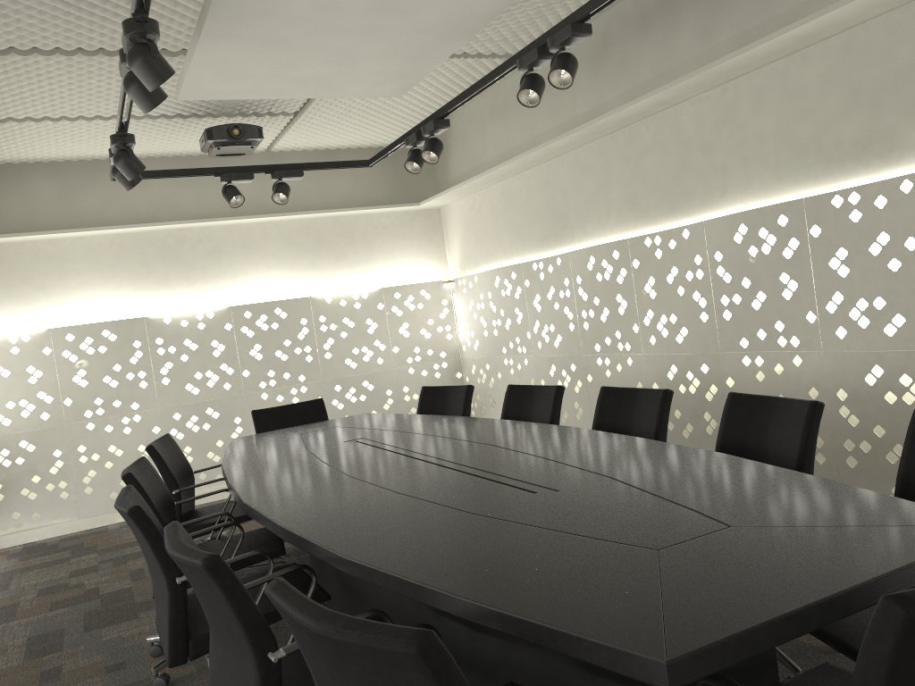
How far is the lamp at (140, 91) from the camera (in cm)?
244.6
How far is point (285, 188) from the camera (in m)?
4.437
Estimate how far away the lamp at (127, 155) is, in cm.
333.6
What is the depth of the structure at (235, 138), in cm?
468.1
